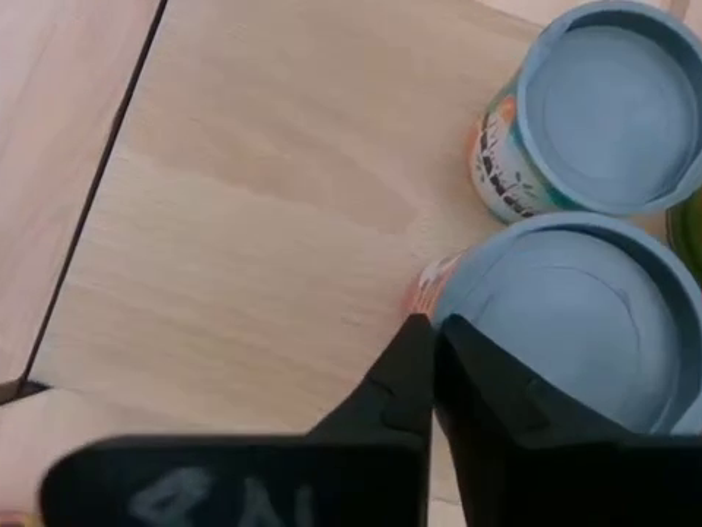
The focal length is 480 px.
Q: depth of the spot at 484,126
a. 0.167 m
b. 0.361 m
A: a
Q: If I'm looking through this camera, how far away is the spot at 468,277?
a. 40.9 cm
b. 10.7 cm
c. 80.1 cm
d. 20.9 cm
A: b
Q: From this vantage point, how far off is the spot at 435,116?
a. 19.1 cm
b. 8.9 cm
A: a
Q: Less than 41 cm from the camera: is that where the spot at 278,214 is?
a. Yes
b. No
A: a
